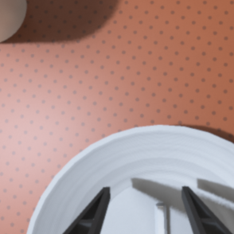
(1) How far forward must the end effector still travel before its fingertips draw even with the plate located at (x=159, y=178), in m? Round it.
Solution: About 0.02 metres along the axis.
